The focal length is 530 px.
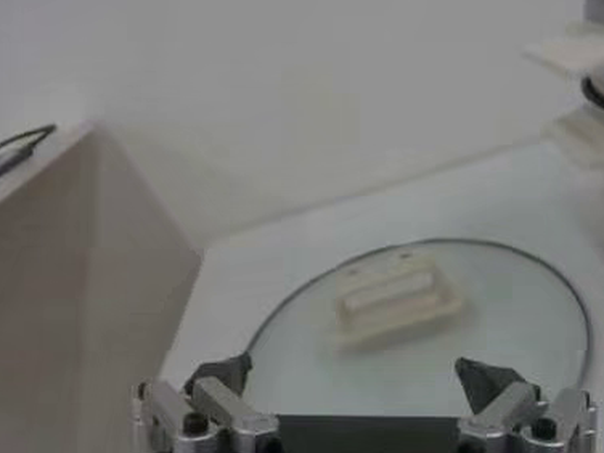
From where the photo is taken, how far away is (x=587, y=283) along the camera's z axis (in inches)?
16.01

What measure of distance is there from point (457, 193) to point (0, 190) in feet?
1.509

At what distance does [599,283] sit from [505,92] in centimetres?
30.5

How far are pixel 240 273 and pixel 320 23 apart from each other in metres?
0.300

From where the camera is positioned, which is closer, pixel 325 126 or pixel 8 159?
pixel 8 159

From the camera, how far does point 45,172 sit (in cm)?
70.1

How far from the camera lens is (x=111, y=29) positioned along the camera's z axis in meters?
0.617

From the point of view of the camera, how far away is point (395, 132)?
655 millimetres

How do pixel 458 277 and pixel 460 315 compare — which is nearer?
pixel 460 315

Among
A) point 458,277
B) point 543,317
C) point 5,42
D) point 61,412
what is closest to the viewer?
point 543,317

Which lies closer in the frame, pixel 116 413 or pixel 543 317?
pixel 543 317

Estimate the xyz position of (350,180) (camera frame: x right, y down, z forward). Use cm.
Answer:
(6.5, -5.9, 68.7)

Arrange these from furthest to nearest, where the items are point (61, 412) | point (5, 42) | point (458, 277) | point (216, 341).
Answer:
1. point (61, 412)
2. point (5, 42)
3. point (216, 341)
4. point (458, 277)

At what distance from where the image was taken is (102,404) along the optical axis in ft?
2.906

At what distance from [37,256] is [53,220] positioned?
0.213 feet

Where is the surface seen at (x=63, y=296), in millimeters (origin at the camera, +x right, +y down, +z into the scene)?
(-346, 102, 787)

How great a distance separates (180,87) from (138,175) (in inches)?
5.19

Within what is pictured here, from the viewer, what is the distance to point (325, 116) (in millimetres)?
651

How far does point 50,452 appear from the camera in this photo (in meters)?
0.941

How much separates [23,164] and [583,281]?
51.2cm

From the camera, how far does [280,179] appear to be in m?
0.691

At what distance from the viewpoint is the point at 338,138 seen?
663 millimetres

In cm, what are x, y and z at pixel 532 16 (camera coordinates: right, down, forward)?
(26.1, -23.7, 58.4)
